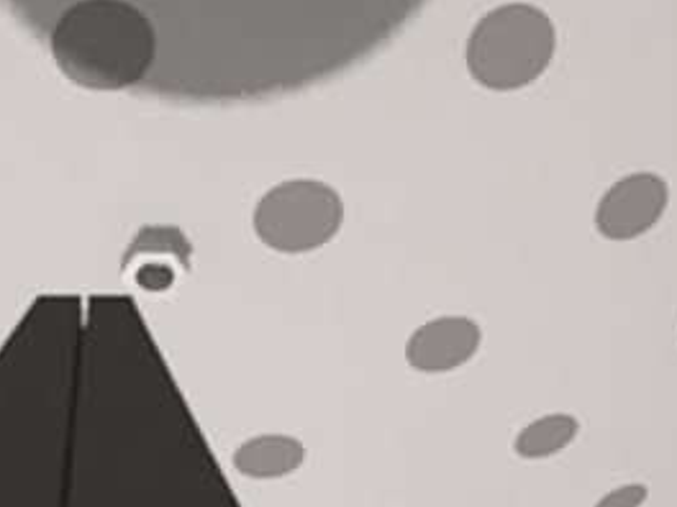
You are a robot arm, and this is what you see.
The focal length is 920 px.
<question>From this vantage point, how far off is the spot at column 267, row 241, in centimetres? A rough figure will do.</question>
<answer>Roughly 20 centimetres</answer>
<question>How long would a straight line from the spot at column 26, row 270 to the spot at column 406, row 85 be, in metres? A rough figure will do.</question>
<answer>Roughly 0.09 metres</answer>
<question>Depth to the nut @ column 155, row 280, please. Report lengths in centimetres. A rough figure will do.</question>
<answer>Roughly 20 centimetres</answer>
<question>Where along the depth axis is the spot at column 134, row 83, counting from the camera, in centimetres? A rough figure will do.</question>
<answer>Roughly 17 centimetres</answer>
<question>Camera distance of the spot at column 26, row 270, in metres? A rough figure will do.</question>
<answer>Roughly 0.19 metres</answer>
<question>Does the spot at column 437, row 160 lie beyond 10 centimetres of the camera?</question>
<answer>Yes</answer>
